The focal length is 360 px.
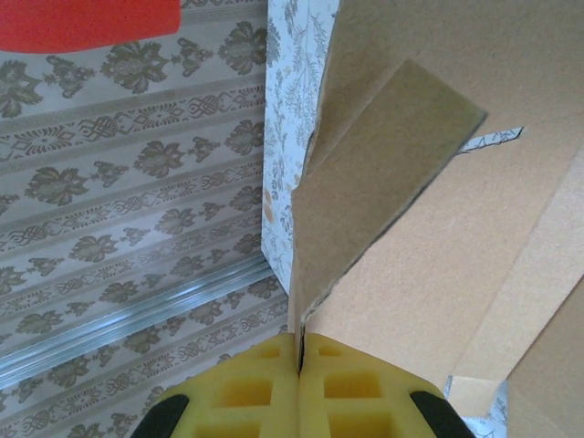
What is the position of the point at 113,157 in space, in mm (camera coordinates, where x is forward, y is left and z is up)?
(476, 243, 82)

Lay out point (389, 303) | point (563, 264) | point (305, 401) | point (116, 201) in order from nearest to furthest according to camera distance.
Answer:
point (305, 401) → point (389, 303) → point (563, 264) → point (116, 201)

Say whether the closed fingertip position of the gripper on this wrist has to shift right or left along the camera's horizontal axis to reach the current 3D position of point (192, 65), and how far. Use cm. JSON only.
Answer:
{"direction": "left", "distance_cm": 12.7}

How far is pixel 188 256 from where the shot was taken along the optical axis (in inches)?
27.94

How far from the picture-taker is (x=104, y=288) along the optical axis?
65.3cm

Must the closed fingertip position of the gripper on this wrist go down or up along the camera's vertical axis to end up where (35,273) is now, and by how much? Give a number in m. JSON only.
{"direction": "down", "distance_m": 0.049}

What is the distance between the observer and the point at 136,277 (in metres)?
0.675

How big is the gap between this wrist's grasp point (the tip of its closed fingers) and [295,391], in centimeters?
2.9

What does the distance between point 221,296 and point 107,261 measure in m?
0.263

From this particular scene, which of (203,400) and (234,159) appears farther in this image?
(234,159)

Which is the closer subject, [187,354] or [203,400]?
[203,400]

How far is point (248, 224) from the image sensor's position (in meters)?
0.729

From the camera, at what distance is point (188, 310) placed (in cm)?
76.4

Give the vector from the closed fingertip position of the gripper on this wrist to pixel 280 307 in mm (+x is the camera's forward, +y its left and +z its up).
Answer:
(697, 32, -162)

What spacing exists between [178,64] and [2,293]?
447 mm

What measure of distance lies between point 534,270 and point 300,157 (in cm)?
31.7

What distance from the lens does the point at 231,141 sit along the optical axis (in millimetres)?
555

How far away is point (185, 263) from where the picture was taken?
71.9 cm

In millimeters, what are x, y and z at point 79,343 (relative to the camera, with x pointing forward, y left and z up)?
(682, 416, -241)

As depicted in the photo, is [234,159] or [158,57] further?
[234,159]

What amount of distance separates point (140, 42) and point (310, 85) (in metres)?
0.194

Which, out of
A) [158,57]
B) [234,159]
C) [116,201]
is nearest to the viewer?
[158,57]

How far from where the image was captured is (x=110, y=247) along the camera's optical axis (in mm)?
590

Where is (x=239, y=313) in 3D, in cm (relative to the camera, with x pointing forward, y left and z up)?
(77.3, 12.0, -20.5)

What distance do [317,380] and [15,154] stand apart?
1.600 feet

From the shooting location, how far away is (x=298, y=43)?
0.382 metres

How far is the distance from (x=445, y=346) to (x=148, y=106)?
0.424 m
